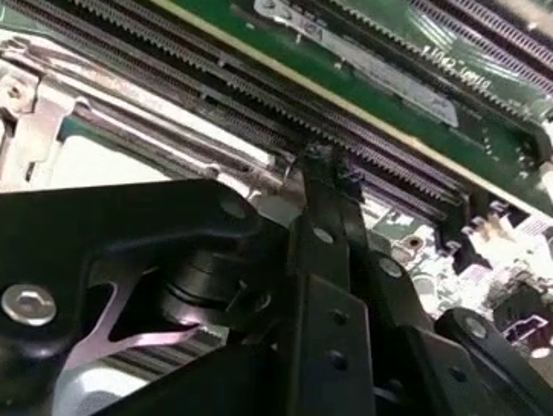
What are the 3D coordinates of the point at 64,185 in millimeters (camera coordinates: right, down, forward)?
(-58, -6, 165)

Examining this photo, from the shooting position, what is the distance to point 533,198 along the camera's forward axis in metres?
0.124

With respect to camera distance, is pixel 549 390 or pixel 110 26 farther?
pixel 110 26

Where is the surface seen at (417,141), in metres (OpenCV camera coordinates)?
(0.026, -0.012, 0.113)

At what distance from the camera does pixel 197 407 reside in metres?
0.072

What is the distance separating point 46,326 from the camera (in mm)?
70

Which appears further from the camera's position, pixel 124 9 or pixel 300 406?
pixel 124 9

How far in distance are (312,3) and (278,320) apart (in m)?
0.069

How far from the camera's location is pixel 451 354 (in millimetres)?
95

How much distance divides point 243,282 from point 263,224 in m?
0.014

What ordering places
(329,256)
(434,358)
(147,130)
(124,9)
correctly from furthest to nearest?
(147,130) > (124,9) > (329,256) > (434,358)

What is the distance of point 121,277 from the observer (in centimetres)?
9.4

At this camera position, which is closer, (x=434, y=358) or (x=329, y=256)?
(x=434, y=358)

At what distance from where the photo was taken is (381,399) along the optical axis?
0.089 metres

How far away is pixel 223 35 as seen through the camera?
0.339 ft

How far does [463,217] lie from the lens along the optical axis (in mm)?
154

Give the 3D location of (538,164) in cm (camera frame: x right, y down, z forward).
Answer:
(5.7, -0.9, 13.3)

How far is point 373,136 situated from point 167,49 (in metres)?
0.053

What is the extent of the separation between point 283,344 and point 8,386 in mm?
35

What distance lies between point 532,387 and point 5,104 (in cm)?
13.5

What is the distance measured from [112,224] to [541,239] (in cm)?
12.4

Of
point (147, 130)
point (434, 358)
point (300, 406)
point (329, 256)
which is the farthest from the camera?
point (147, 130)

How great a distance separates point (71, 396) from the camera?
0.738ft
